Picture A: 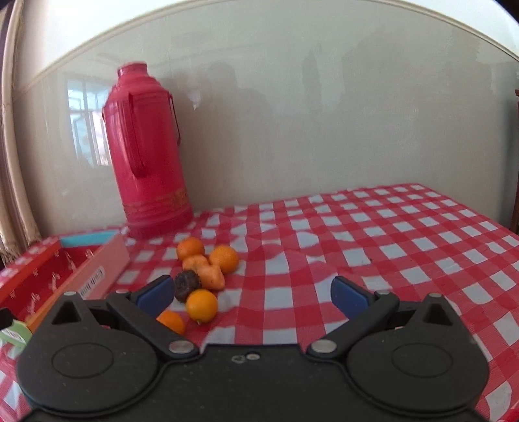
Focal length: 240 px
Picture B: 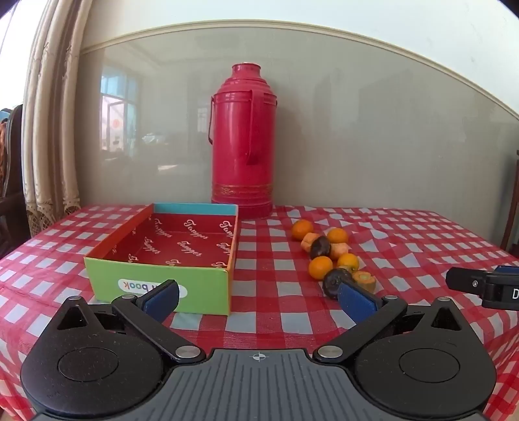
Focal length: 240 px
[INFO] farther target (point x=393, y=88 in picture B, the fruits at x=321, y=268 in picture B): Point x=393, y=88 in picture B
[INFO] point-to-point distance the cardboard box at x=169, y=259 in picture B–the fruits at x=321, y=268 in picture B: 21.8 centimeters
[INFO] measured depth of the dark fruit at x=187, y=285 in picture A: 25.3 centimeters
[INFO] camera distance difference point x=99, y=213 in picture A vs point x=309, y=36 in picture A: 15.4 centimeters
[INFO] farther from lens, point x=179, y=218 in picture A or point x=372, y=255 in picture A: Point x=179, y=218 in picture A
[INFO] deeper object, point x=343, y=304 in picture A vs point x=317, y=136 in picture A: Point x=317, y=136 in picture A
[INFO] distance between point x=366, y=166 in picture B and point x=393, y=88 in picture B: 28.3 centimeters
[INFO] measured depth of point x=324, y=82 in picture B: 58.6 centimeters
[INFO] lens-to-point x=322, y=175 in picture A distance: 56.1 centimeters
